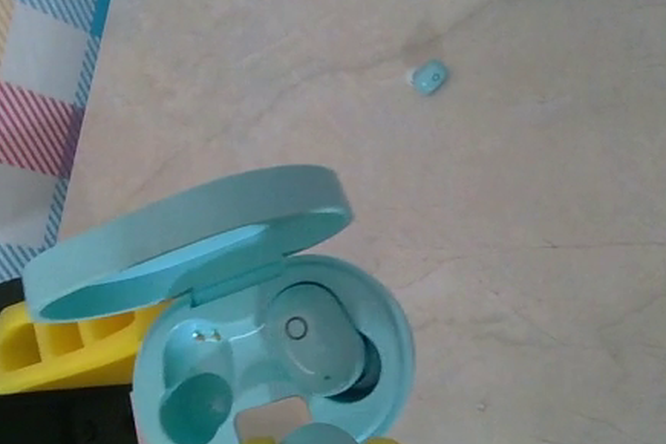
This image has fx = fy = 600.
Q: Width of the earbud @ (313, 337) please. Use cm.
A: about 1.4 centimeters
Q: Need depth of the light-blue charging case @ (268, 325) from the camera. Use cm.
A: about 11.3 centimeters
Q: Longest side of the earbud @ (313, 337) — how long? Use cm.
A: about 2.1 centimeters
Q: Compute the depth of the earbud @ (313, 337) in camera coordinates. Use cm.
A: about 10.7 centimeters
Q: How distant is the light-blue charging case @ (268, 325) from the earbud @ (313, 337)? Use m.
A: about 0.010 meters
